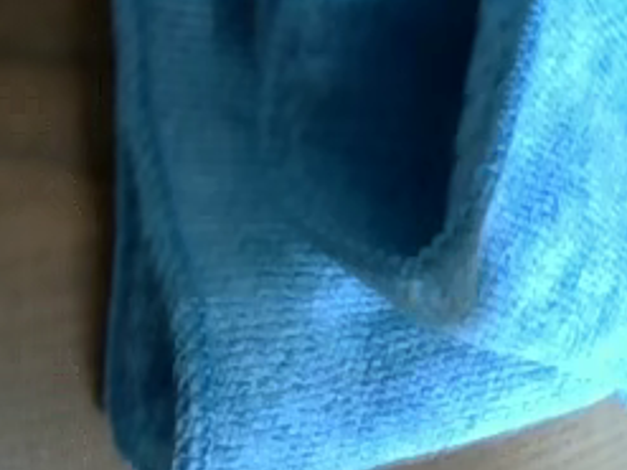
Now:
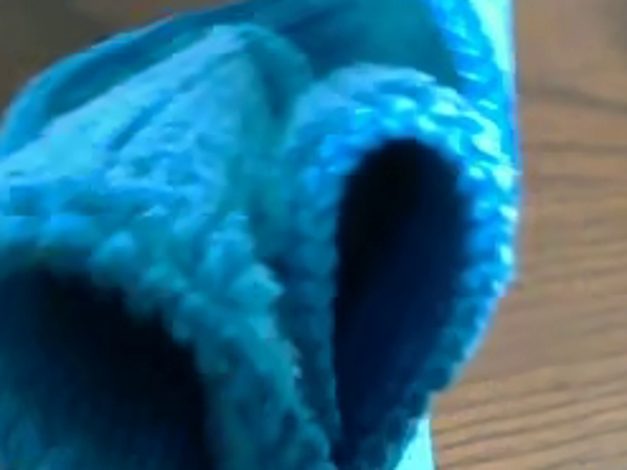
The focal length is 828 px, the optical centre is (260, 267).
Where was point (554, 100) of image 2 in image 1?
out of view
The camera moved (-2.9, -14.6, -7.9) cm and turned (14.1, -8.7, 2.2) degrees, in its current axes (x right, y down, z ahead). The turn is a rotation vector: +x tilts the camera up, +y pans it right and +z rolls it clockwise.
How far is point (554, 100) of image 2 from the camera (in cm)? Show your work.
In image 1: out of view, so can't triangulate
Depth ~ 27.3 cm
